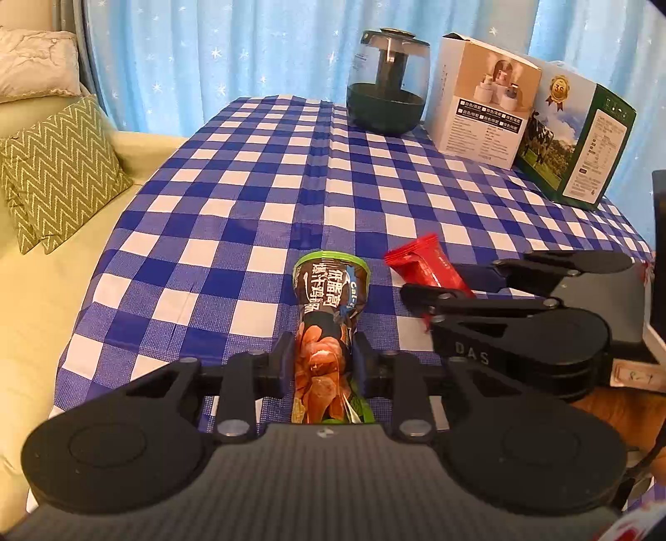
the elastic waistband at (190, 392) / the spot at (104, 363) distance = not in frame
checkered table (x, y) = (258, 200)
